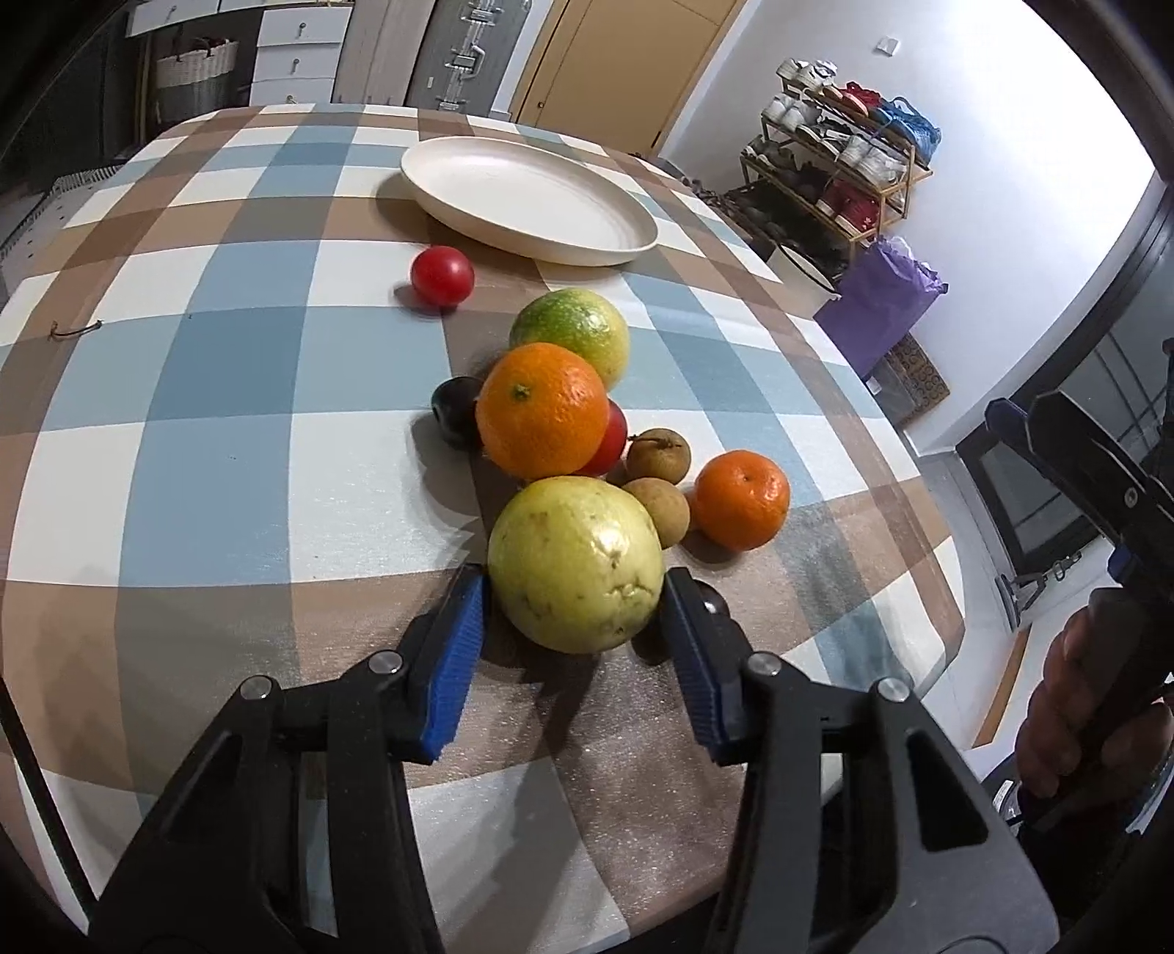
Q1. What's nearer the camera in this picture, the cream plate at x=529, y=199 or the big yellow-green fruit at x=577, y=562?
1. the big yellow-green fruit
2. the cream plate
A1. 1. the big yellow-green fruit

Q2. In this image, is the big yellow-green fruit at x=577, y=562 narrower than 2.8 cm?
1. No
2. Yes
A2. 1. No

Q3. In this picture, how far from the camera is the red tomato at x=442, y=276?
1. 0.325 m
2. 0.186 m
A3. 2. 0.186 m

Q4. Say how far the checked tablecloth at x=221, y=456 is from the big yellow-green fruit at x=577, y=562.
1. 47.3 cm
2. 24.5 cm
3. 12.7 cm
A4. 3. 12.7 cm

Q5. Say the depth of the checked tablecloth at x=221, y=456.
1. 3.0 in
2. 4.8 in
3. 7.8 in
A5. 2. 4.8 in

